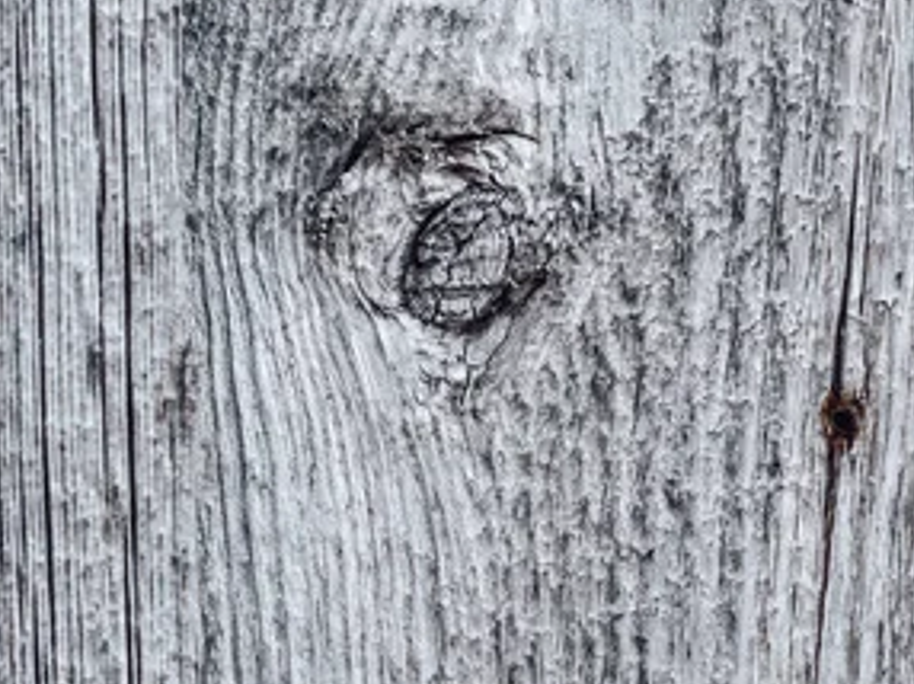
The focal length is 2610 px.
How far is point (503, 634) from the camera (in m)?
0.317
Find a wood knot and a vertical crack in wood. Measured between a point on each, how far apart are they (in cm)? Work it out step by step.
Wood knot: pixel (471, 260), depth ~ 31.2 cm
Vertical crack in wood: pixel (832, 397), depth ~ 32.2 cm
Gap in the image plane ~ 4.8 cm
Depth gap = 32.2 - 31.2 = 1.0 cm
Distance = sqrt(gap in the image plane**2 + depth gap**2) = sqrt(4.8**2 + 1.0**2) = 4.9 cm
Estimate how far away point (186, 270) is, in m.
0.314
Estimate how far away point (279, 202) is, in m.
0.313
